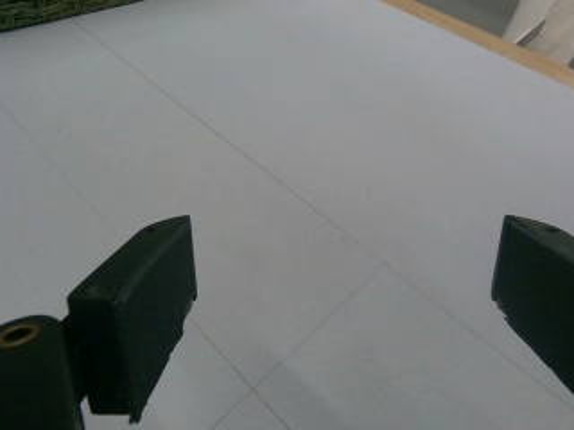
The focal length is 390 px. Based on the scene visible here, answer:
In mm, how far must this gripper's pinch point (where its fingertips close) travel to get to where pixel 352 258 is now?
102

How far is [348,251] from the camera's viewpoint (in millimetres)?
213

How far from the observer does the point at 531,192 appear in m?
0.254

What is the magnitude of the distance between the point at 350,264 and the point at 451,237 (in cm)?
6.6

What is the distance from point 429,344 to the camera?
0.181m

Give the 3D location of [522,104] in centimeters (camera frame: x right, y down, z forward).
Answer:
(20.4, -9.5, 32.4)

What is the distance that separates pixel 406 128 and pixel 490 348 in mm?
170

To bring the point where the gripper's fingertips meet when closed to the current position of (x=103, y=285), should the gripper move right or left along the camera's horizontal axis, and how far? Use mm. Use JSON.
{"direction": "left", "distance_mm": 45}

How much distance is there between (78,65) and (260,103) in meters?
0.145

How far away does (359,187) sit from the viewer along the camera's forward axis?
24.6 cm

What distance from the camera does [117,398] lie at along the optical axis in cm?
6.8

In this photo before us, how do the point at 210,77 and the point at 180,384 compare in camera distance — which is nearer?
the point at 180,384

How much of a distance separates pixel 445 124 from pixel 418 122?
2.2 centimetres

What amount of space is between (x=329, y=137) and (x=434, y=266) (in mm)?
118

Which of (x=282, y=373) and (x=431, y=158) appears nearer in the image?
(x=282, y=373)

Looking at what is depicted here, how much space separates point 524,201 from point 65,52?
360mm

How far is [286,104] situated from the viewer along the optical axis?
297 mm

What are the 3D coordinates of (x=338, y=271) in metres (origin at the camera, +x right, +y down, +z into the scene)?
(0.027, 0.030, 0.205)

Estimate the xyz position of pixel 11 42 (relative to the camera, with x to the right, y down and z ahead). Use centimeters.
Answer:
(-21.8, -13.8, 32.0)

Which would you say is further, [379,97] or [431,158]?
[379,97]

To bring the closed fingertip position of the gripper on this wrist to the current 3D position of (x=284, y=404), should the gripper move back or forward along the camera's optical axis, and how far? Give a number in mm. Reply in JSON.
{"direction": "forward", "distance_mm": 49}

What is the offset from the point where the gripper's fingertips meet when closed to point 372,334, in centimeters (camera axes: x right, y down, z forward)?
(2.6, 5.0, 7.1)

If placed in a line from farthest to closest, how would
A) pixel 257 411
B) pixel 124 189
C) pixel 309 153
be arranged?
pixel 309 153
pixel 124 189
pixel 257 411

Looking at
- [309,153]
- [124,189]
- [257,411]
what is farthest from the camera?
[309,153]

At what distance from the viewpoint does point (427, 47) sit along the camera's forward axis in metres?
0.378

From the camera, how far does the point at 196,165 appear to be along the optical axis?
24.7 centimetres

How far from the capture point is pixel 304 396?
163 millimetres
